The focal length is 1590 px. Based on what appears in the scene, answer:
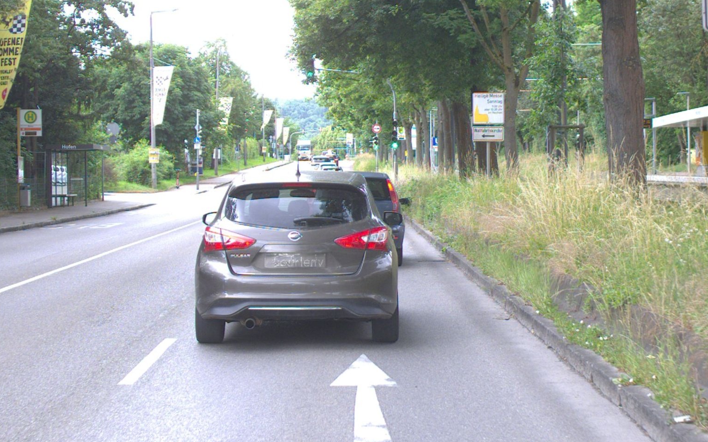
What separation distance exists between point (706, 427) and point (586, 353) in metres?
3.57

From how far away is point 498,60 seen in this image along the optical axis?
45.2 m

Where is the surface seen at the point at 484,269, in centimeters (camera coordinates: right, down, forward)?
(181, 68, 2208)

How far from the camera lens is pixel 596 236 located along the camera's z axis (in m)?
15.4

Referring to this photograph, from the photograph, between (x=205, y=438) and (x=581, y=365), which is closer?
(x=205, y=438)

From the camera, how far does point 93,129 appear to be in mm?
66623

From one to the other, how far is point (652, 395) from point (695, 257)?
10.4 ft

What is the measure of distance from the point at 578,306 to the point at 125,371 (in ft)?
16.5

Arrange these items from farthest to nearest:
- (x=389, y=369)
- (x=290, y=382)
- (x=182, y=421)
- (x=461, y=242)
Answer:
1. (x=461, y=242)
2. (x=389, y=369)
3. (x=290, y=382)
4. (x=182, y=421)

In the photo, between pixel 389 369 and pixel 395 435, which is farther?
pixel 389 369

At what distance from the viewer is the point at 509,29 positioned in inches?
1634

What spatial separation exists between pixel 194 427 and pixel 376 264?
11.7ft

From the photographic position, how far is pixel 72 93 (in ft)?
199

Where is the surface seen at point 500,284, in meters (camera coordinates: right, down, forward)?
(1.79, 0.78, 19.43)

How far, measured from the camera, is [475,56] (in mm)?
45531

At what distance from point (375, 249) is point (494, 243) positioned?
9719mm

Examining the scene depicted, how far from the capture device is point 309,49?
151 feet

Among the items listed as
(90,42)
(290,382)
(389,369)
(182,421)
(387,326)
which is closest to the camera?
(182,421)

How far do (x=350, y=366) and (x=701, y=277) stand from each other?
280 cm

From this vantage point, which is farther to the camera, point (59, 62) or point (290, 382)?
point (59, 62)

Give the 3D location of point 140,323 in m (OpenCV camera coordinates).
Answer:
(-2.12, 1.01, 15.79)

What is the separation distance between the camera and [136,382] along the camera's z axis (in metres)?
11.4

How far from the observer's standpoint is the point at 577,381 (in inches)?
454
